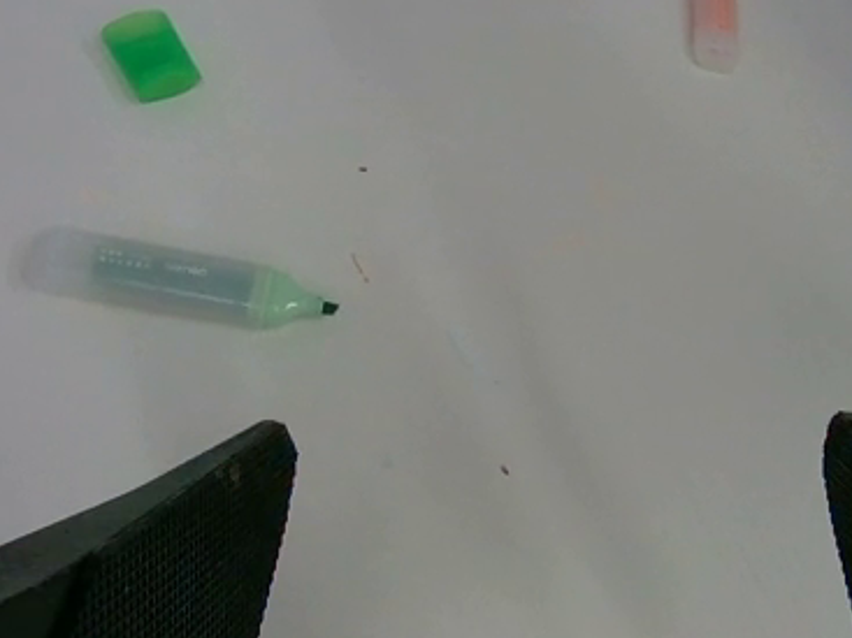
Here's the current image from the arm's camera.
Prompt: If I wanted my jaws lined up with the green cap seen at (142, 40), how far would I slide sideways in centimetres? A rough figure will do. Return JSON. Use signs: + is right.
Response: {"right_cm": -16}

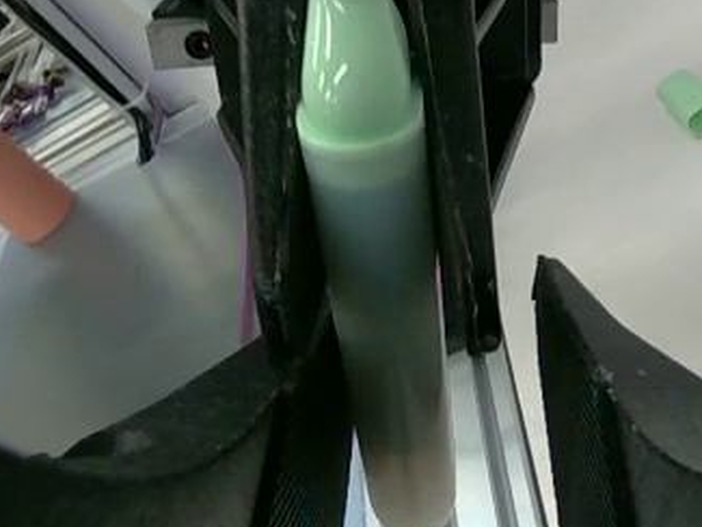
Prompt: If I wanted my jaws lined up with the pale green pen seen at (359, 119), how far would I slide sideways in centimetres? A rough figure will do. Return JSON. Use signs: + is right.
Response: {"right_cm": -1}

